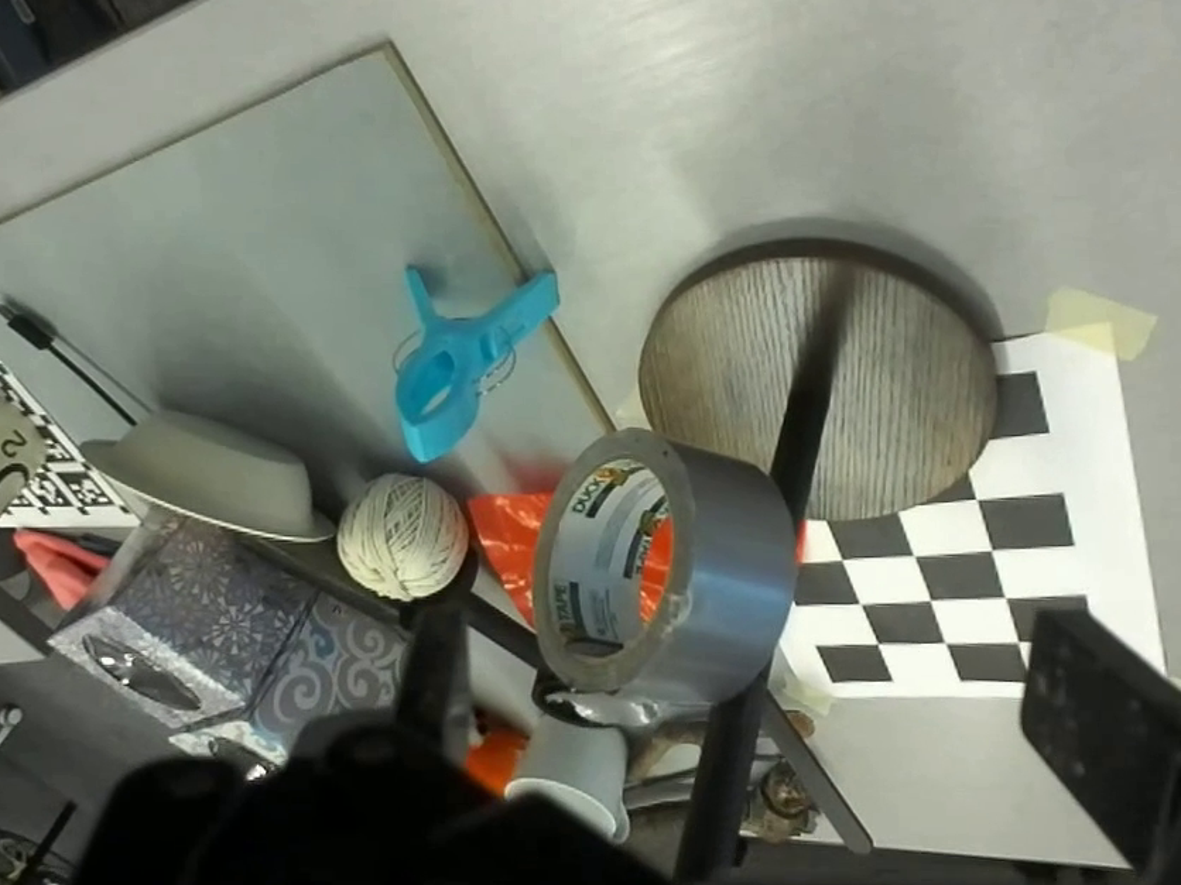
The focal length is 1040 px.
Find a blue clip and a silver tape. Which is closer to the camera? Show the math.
Blue clip: at (464, 343), depth ≈ 46.9 cm
Silver tape: at (678, 658), depth ≈ 35.5 cm
Depths: 35.5 < 46.9
Answer: silver tape
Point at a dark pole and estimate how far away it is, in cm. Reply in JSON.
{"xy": [722, 778], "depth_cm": 36.7}
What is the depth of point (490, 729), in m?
0.860
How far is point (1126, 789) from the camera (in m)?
0.131
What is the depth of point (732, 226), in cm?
46.4
